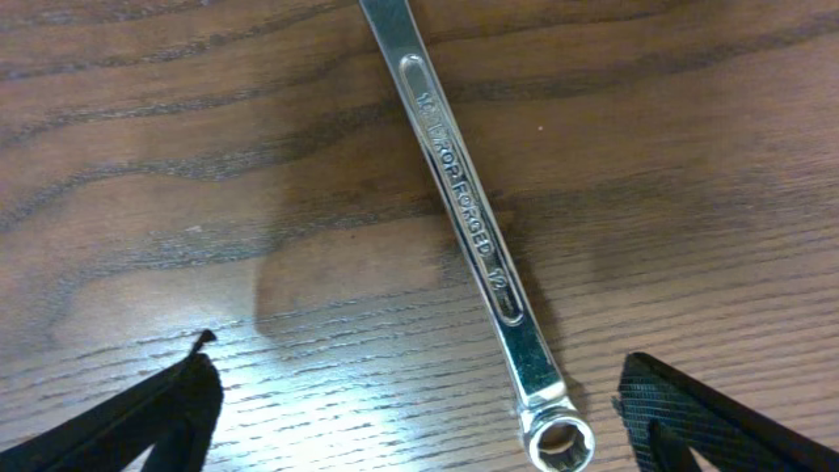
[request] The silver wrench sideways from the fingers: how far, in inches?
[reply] 1.6 right
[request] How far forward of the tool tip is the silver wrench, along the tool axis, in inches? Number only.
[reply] 0.5
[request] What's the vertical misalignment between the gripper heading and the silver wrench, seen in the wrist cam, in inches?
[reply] 1.1 down
